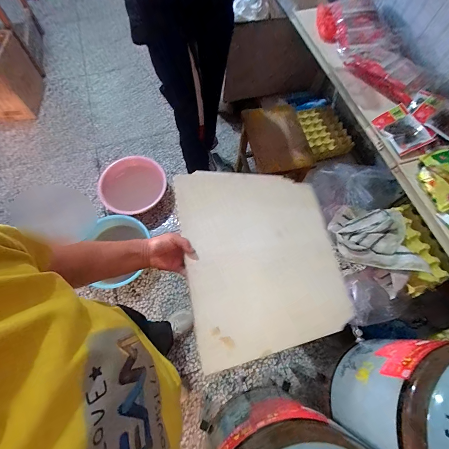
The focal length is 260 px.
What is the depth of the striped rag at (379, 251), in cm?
84.8
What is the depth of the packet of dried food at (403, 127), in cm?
87.9
